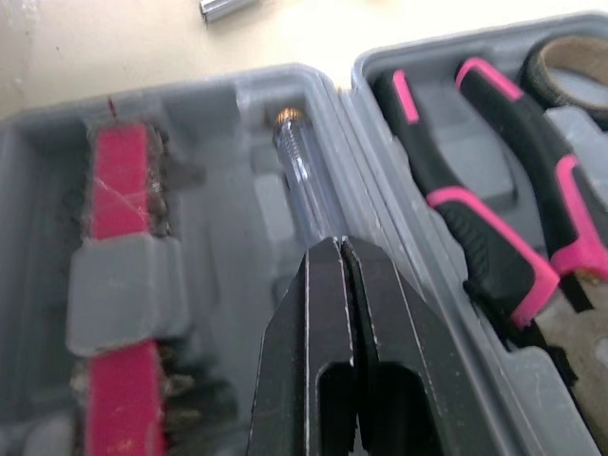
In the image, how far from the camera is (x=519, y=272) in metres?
0.098

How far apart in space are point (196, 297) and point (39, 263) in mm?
54

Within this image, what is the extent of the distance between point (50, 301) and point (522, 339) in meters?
0.132

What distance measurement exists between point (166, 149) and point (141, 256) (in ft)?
0.148

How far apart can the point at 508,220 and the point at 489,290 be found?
0.103 ft

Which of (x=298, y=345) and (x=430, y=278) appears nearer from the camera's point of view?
(x=298, y=345)

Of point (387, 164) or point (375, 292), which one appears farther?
point (387, 164)

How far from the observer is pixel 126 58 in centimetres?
17.2

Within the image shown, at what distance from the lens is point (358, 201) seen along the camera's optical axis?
0.112 m

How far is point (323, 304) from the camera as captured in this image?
0.066m

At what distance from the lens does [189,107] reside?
13.2 cm

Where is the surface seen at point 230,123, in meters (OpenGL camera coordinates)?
(-0.027, 0.039, -0.137)

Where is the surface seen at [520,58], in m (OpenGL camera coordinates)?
(0.087, 0.069, -0.148)

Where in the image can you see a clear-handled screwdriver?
[302,181]

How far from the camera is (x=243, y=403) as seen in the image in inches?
3.72

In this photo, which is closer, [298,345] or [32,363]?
[298,345]

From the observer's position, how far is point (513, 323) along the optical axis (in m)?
0.095

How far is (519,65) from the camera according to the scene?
0.149 m
